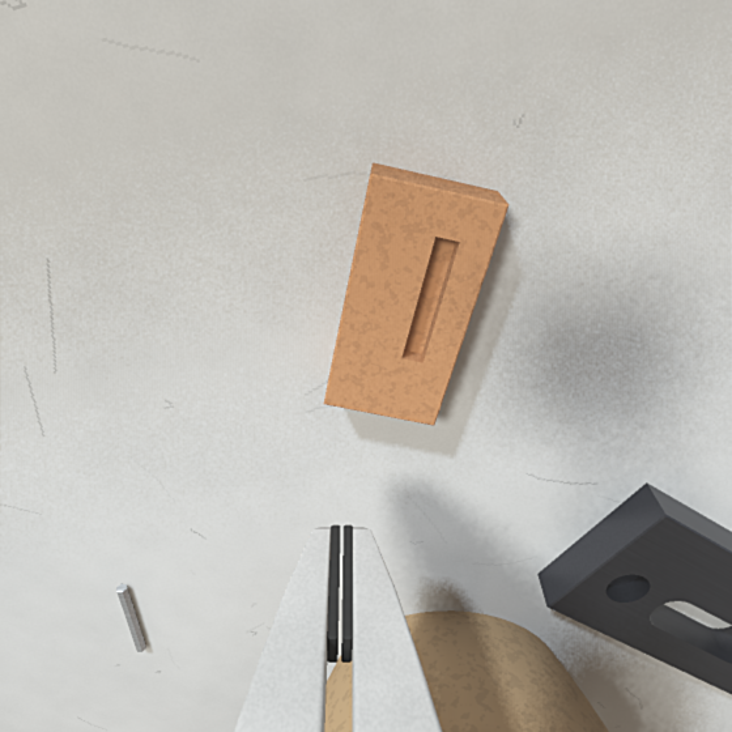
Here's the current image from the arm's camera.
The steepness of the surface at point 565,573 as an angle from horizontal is 90 deg.
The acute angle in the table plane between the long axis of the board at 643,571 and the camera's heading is 62 deg.
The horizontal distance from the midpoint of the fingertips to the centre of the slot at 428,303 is 5.4 cm.
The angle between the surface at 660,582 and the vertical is 90 deg.
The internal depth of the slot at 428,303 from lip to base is 0.5 cm.
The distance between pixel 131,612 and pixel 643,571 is 20.1 cm.
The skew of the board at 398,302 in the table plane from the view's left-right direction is 78 deg.
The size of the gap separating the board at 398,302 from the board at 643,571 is 8.1 cm.
